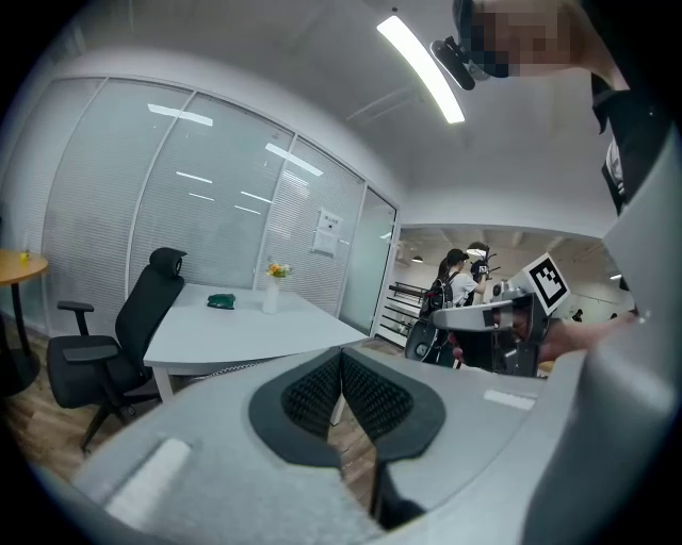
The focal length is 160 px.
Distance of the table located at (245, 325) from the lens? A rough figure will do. 70cm
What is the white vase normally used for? It is normally used for holding and displaying flowers.
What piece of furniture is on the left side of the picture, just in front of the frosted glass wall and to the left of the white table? It is a black office chair with armrests and a headrest.
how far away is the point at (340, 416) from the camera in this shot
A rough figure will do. 98cm
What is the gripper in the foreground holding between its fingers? It isn't holding anything; there is nothing between its fingers.
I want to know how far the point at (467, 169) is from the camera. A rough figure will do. 193cm
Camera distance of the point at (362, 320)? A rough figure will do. 258cm
